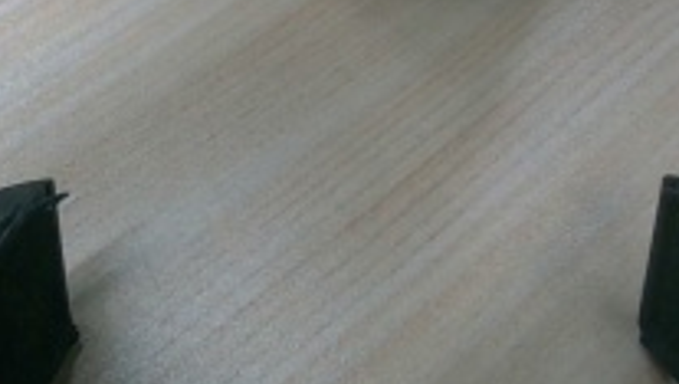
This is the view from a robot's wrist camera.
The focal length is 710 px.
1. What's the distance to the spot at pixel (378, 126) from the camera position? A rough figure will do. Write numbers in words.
Twelve centimetres.
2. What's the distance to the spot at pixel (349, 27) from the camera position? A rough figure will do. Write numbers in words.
Thirteen centimetres.
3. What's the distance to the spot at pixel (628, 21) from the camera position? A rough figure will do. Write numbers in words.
Thirteen centimetres.
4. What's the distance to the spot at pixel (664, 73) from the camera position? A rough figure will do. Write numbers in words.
Thirteen centimetres.
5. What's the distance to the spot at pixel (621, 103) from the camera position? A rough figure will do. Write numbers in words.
Twelve centimetres.
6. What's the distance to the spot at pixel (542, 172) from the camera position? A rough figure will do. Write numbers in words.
Twelve centimetres.
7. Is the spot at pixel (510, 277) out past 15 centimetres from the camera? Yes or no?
No.
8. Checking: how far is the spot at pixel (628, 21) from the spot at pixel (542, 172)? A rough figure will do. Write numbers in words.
Four centimetres.
